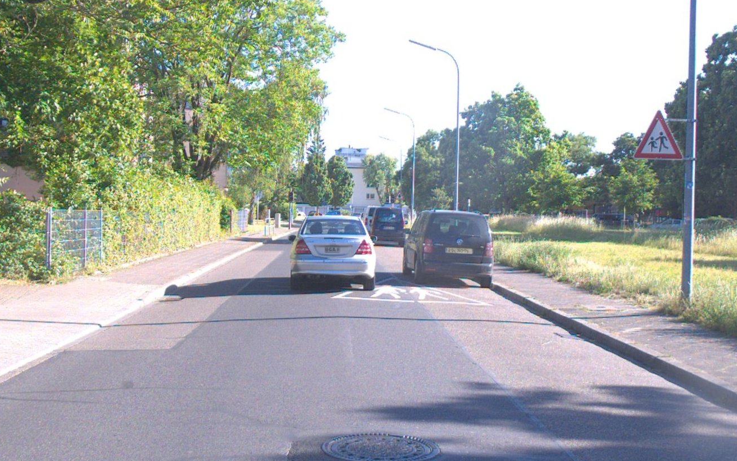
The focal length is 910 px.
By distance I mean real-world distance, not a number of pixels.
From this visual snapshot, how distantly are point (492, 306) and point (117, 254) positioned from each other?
1047 cm

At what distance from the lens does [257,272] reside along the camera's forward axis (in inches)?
921

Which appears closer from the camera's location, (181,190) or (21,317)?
(21,317)

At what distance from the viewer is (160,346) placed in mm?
10769

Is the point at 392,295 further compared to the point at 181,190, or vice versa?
the point at 181,190

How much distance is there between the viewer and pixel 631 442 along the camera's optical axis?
658cm

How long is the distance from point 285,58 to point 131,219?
57.5ft

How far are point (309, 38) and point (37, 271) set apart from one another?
24.0 metres

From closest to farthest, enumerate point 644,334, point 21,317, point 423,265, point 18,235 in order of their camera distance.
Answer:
point 644,334 → point 21,317 → point 18,235 → point 423,265

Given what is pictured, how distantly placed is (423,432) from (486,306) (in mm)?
9857

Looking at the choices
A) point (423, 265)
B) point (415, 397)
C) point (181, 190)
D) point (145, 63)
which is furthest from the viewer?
point (145, 63)

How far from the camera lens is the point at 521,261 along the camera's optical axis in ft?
82.7

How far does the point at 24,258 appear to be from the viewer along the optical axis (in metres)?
17.0

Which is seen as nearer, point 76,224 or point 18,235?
point 18,235

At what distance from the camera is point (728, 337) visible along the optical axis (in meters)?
12.0

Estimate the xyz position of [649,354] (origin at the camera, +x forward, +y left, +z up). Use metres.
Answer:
(10.81, -3.29, -1.38)

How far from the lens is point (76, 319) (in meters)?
13.3

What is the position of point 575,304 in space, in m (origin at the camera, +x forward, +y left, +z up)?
(16.13, -3.63, -1.24)

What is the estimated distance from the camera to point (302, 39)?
4066 centimetres

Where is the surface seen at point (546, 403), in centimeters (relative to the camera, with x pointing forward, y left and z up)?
(787, -152, -141)

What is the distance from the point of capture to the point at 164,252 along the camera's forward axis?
93.8 ft

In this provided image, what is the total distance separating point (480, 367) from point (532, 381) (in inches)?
34.1

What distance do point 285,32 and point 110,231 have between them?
19332mm
